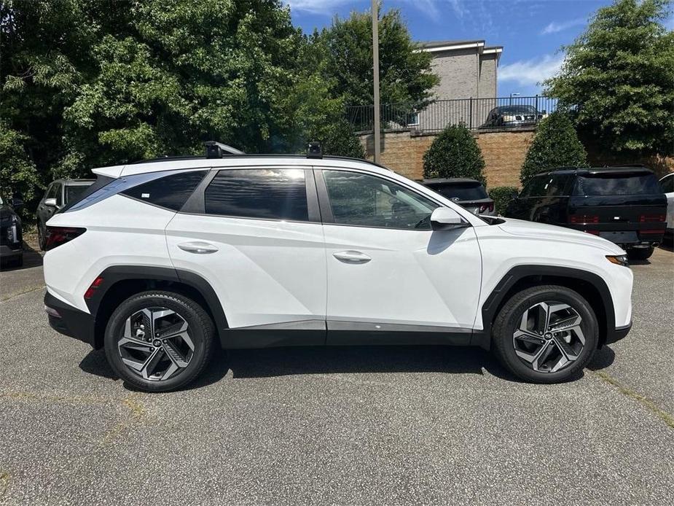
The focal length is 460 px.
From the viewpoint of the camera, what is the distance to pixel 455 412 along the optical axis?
3.15m

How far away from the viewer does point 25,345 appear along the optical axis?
4594 millimetres

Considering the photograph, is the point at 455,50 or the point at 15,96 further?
the point at 455,50

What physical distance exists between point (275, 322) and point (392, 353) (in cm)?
129

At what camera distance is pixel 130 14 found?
36.5 feet

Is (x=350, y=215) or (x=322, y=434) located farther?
(x=350, y=215)

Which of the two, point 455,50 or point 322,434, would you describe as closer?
point 322,434

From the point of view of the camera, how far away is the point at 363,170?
354 centimetres

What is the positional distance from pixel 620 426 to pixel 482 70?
36.0 metres

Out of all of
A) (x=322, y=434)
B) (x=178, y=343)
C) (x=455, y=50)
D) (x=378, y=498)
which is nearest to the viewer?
(x=378, y=498)

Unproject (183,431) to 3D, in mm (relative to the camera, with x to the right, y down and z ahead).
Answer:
(-986, 1153, 2955)

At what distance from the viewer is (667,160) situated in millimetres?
15594

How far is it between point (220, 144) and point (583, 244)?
3.06 metres

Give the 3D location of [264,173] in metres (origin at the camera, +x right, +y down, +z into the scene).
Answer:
(-0.57, -0.61, 3.56)

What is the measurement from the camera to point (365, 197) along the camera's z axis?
3523mm

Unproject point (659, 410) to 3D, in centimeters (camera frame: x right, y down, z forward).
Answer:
(222, 108, 316)

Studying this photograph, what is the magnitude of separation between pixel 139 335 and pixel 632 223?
788 cm

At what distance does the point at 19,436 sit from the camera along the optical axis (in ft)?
9.55

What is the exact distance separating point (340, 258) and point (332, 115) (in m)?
13.5

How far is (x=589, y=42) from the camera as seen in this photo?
1440 centimetres

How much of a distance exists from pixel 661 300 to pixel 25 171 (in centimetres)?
1397

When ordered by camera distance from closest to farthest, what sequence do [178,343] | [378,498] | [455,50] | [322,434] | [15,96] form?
[378,498] → [322,434] → [178,343] → [15,96] → [455,50]

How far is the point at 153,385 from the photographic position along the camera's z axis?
344 centimetres
